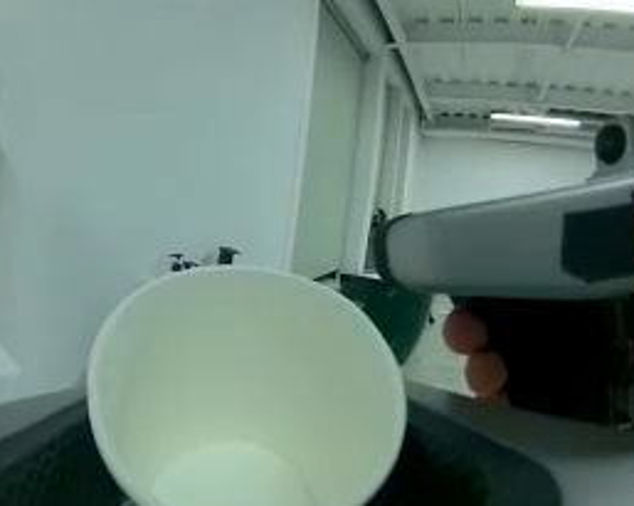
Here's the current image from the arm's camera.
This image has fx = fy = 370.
[INFO] lens-to-surface at x=331, y=134 distance: 8.9 ft.
[INFO] depth to the surface at x=80, y=238: 2.6 ft.
[INFO] the surface at x=502, y=275 observed depth: 0.3 ft.
[INFO] more distant: the surface at x=233, y=53 or the surface at x=124, y=62: The surface at x=233, y=53.
[INFO] the surface at x=425, y=193 / the surface at x=331, y=134 distance: 10.0 ft.
[INFO] the surface at x=233, y=53 / the surface at x=124, y=62 distance: 1.7 ft.
[INFO] line length the surface at x=80, y=238 to the surface at x=482, y=30: 11.4 ft.
[INFO] the surface at x=425, y=193-the surface at x=482, y=30 closer to camera: The surface at x=482, y=30.
